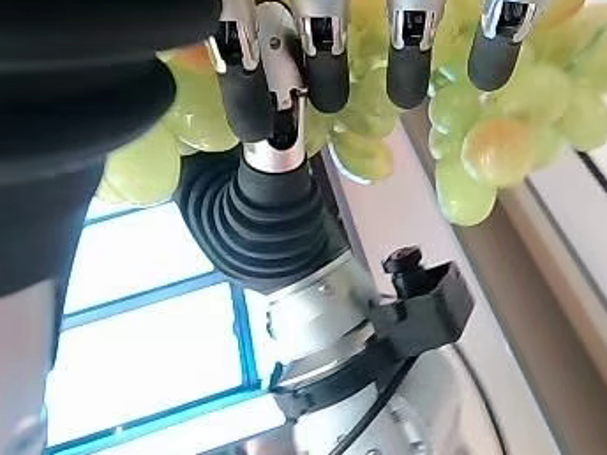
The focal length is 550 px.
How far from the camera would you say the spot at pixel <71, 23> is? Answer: ~6.4 centimetres.
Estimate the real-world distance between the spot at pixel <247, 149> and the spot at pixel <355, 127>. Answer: ~4.1 centimetres.
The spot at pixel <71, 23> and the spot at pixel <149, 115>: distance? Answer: ~1.9 centimetres.
